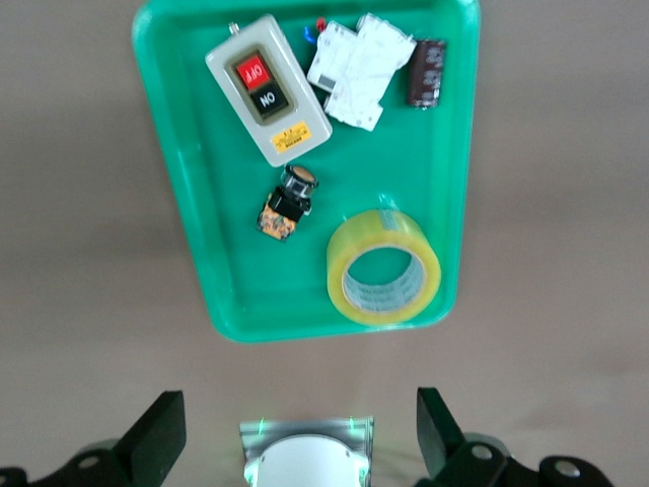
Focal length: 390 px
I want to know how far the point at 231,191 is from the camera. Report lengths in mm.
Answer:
381
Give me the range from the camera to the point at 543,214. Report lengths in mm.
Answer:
414
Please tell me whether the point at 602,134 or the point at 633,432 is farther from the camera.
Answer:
point at 633,432
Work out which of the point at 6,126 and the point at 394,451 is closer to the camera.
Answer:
point at 6,126
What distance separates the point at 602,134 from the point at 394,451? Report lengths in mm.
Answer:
510
